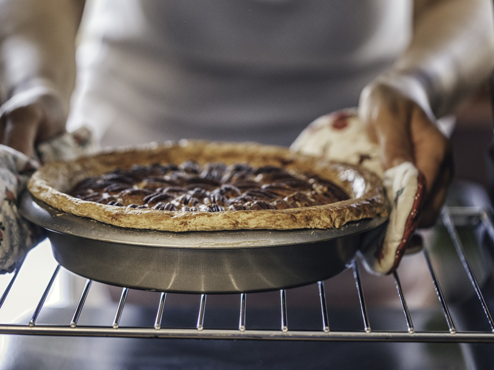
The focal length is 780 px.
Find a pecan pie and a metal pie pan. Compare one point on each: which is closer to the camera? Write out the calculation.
Pecan pie: at (209, 188), depth ≈ 58.9 cm
Metal pie pan: at (200, 252), depth ≈ 47.3 cm
Comparison: 47.3 < 58.9
Closer: metal pie pan
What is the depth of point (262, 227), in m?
0.47
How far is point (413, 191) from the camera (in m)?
0.52
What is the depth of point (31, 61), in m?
0.74
